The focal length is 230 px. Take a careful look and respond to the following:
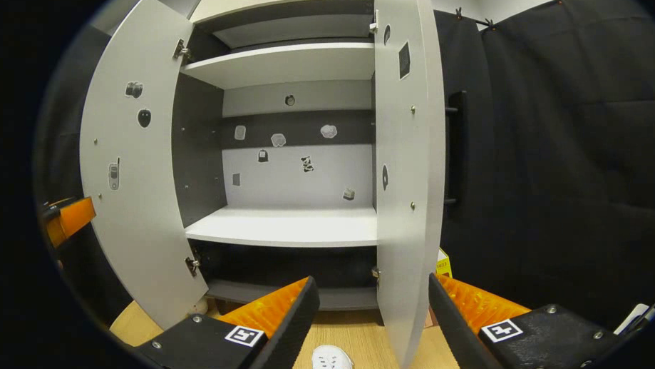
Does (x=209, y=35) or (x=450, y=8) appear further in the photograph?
(x=450, y=8)

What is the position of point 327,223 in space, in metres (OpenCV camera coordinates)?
(-0.002, 0.101, 0.520)

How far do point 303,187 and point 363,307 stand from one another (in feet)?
1.321

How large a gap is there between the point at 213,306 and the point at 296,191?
1.585 ft

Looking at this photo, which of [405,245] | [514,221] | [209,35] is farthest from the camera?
[514,221]

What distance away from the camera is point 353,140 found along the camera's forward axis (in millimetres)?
630

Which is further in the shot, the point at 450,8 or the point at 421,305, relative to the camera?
the point at 450,8

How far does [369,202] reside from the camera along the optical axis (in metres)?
0.662

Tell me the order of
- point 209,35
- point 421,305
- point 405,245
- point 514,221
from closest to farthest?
1. point 421,305
2. point 405,245
3. point 209,35
4. point 514,221

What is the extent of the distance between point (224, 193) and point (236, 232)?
0.845 feet

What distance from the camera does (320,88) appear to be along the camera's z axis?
1.983 ft

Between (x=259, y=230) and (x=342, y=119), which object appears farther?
(x=342, y=119)

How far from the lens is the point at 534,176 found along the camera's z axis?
654 millimetres

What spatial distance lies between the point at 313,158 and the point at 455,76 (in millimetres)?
762

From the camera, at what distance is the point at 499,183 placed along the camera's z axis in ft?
2.699

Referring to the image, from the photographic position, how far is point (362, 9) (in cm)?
38.7

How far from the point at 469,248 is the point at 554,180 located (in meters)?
0.525

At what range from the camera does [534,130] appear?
0.629 meters

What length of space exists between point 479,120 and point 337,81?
67.3cm

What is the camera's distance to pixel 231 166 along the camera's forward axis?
66.1cm

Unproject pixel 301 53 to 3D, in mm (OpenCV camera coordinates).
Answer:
(-65, -292, 383)

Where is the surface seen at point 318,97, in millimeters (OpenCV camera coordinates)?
(-32, -280, 611)

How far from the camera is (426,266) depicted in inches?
6.74
